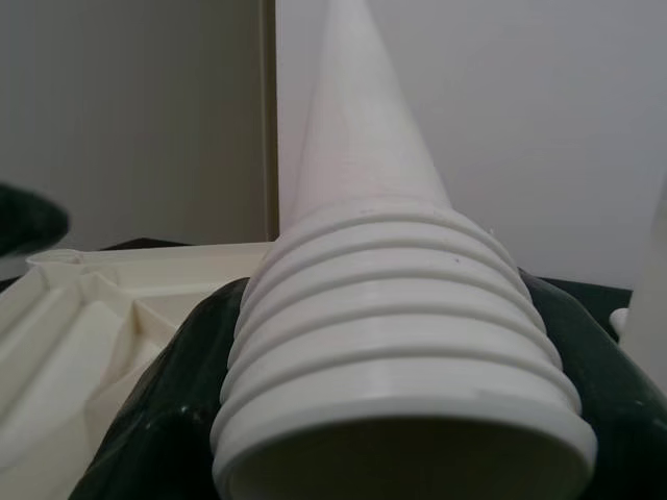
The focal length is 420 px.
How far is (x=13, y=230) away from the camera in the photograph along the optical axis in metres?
0.130

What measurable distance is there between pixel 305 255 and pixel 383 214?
0.012 meters

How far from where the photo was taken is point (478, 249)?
0.061m

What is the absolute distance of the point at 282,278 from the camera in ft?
0.198

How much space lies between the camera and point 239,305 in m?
0.071

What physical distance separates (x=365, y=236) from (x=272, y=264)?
1.5 centimetres

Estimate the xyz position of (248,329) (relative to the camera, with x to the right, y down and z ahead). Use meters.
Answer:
(-0.012, 0.012, 0.060)

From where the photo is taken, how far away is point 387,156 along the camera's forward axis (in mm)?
75

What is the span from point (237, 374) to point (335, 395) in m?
0.015

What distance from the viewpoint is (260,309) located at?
0.060 metres

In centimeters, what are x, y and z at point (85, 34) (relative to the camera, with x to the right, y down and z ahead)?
(-49.6, -41.8, 83.4)

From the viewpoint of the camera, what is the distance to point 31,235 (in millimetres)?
134

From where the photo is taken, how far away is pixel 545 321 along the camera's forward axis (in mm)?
67

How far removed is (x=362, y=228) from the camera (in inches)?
2.33

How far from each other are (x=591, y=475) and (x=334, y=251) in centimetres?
4.8

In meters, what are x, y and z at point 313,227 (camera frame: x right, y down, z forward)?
(-0.003, -0.003, 0.061)
